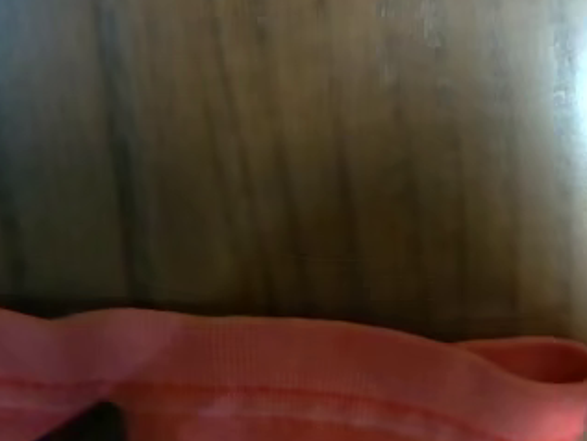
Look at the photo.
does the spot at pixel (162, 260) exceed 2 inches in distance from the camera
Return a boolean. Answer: True
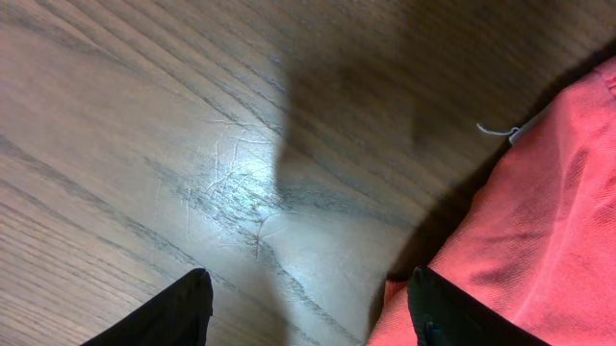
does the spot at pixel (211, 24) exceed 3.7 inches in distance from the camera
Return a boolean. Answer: True
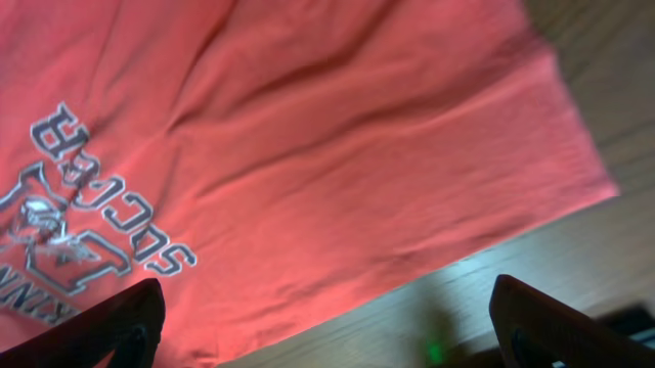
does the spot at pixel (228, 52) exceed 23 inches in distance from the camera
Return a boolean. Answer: False
